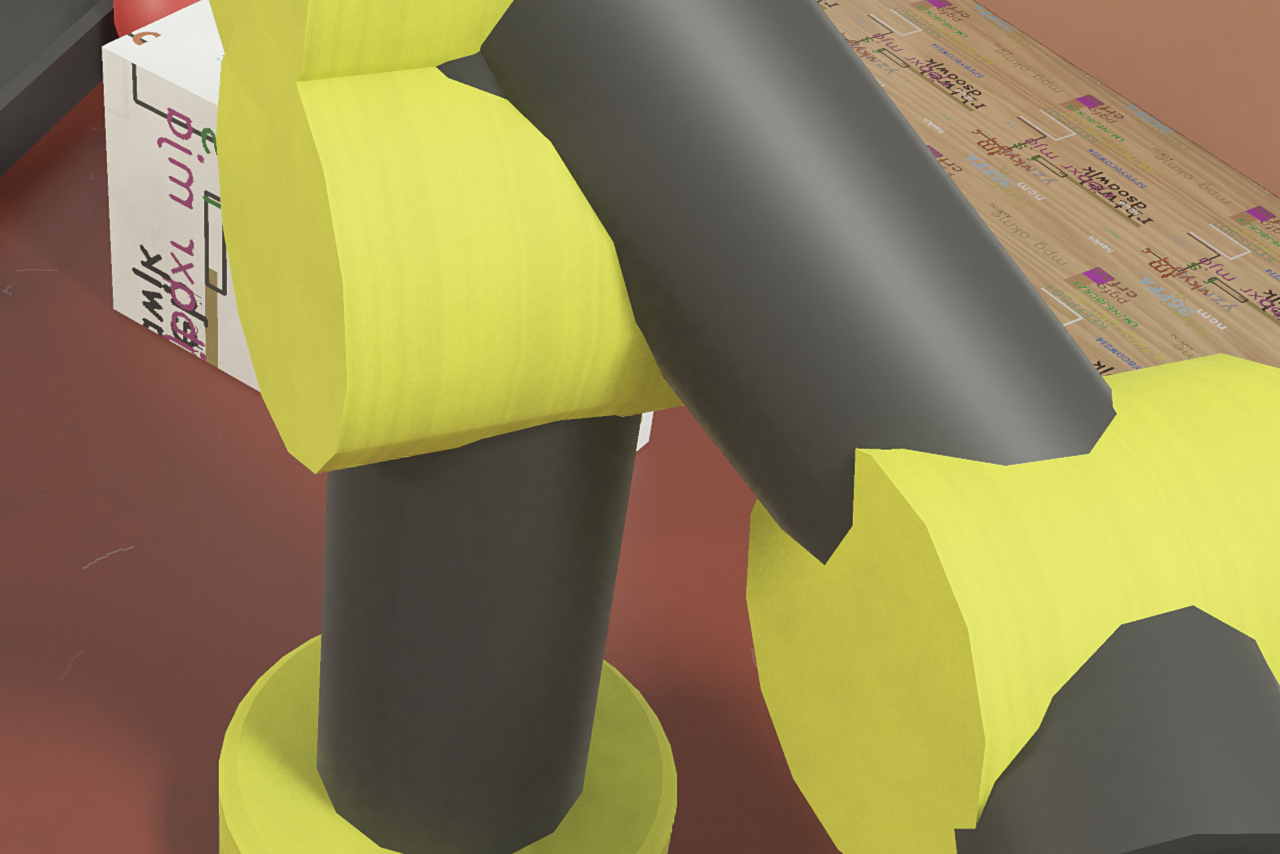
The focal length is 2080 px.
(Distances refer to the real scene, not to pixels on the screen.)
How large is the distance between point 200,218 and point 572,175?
28.3cm

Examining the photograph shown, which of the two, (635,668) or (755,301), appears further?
(635,668)

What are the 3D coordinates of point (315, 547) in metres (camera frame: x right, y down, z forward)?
(-0.091, 0.034, 0.584)

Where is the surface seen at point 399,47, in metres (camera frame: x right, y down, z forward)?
(-0.040, -0.062, 0.342)

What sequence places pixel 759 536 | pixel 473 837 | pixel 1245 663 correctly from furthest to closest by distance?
pixel 473 837, pixel 759 536, pixel 1245 663

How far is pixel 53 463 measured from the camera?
0.60 meters

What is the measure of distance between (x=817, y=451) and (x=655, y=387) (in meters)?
0.04

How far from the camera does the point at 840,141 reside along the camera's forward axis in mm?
348

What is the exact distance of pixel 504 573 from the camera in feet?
1.33

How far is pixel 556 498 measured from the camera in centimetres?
39.8

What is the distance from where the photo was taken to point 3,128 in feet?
2.29

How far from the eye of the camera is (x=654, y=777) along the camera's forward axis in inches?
19.17

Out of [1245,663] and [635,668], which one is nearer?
[1245,663]

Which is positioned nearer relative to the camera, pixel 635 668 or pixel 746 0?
pixel 746 0

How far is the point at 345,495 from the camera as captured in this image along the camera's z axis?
0.41 metres

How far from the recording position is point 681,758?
0.54m

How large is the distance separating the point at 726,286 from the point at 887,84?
210.0cm

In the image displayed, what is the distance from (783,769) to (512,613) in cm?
15.1

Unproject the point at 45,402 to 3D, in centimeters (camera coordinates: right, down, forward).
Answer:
(-17.7, -0.7, 61.8)

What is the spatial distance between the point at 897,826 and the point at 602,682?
6.23 inches

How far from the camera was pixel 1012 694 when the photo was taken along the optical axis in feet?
1.08

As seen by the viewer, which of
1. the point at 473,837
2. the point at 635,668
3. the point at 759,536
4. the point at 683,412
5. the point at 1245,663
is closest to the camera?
the point at 1245,663

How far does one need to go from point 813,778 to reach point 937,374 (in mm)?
86
